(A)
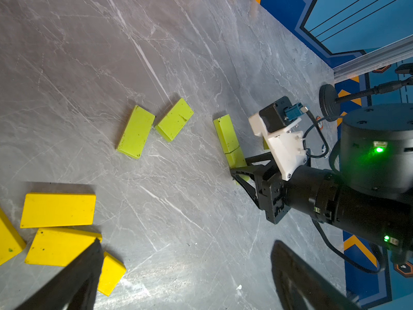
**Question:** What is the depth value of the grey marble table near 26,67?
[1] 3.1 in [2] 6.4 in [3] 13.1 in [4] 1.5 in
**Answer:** 2

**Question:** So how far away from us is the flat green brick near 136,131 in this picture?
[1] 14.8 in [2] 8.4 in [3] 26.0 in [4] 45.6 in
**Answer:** 2

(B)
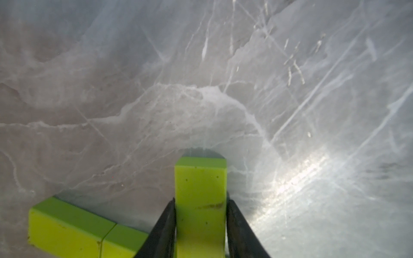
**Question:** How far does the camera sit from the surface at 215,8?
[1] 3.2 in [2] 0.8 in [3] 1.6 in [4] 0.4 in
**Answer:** 1

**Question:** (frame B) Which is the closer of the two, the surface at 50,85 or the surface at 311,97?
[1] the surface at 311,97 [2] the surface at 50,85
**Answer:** 1

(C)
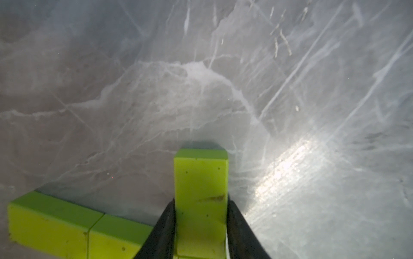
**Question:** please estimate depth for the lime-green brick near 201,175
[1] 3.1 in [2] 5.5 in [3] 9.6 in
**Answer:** 1

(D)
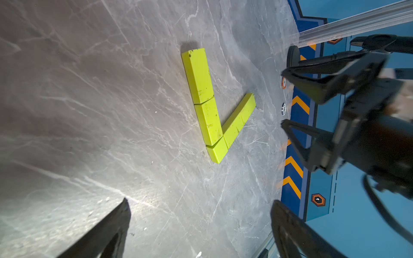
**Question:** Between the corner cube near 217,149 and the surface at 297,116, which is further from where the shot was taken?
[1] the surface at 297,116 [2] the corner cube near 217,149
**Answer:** 1

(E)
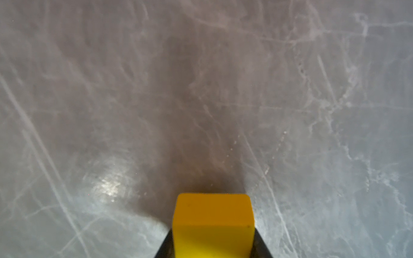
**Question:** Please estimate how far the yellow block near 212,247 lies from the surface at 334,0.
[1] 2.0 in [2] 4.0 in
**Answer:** 2

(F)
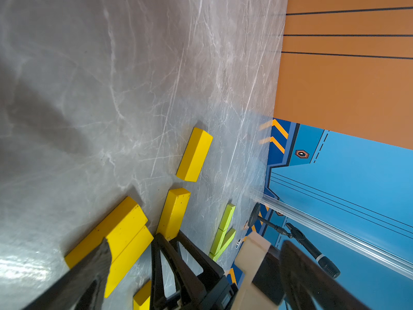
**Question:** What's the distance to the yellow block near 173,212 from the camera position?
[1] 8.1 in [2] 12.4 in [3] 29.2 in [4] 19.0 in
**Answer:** 1

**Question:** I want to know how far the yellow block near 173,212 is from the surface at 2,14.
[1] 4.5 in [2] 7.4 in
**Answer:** 2

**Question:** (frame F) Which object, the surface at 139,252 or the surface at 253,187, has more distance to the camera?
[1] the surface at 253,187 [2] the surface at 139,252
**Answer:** 1

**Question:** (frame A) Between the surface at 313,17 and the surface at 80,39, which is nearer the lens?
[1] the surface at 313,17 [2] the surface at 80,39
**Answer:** 2

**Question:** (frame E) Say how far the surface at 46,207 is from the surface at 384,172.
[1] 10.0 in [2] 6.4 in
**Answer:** 2

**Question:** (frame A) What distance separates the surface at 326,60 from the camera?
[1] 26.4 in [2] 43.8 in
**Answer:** 1

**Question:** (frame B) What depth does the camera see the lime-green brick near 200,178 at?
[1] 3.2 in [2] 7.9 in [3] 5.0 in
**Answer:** 1

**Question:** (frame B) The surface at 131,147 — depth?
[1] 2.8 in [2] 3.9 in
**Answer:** 2

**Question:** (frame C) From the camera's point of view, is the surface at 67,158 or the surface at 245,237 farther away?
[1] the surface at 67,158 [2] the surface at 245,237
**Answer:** 1

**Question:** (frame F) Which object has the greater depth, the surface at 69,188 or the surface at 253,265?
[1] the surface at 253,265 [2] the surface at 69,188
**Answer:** 1

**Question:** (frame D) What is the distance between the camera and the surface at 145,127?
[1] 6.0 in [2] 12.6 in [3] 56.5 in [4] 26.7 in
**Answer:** 1

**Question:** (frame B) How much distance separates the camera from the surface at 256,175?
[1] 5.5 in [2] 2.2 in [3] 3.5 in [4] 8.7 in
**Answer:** 3

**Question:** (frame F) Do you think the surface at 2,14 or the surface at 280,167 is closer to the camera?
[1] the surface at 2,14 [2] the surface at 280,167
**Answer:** 1

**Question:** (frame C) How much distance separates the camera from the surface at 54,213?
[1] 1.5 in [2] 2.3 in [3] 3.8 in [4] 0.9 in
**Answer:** 3

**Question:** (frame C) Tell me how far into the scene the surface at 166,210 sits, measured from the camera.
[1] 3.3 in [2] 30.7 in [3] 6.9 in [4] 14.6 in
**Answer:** 1

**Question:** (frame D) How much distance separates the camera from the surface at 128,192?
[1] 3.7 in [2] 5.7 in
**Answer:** 2

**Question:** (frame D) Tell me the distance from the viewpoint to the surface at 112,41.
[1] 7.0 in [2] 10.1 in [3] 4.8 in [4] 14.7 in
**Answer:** 3

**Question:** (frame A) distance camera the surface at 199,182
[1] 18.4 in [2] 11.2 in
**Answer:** 2

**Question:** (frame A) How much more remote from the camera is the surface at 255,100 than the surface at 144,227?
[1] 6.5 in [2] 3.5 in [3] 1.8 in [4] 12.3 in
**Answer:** 1

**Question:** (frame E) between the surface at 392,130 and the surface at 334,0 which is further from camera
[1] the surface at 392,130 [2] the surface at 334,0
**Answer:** 1

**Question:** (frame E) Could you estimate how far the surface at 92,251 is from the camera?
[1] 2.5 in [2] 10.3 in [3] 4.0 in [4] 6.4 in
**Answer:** 3

